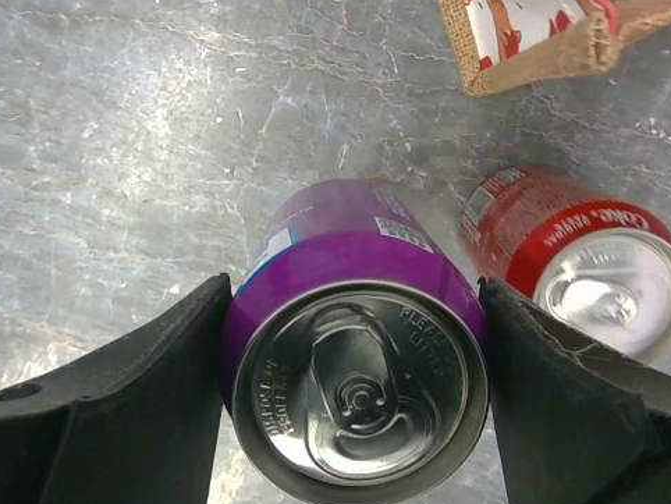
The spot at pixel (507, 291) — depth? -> 5.2 inches.
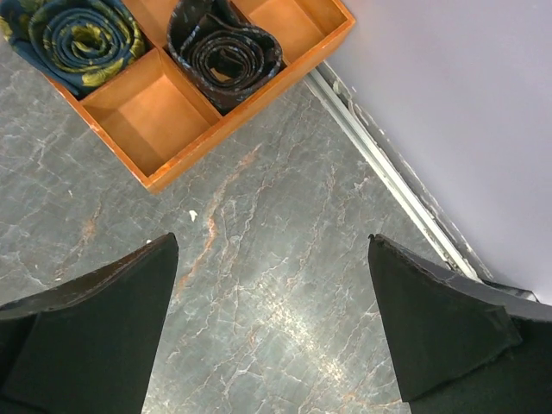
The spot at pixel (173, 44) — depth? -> 10.8 inches.
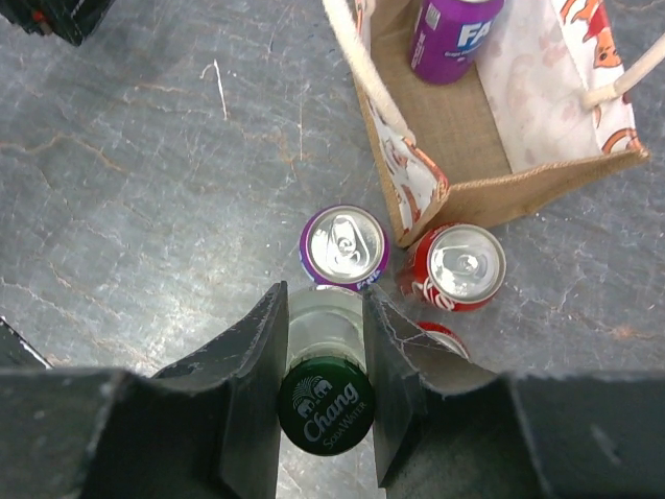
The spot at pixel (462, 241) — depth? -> 11.0 inches.
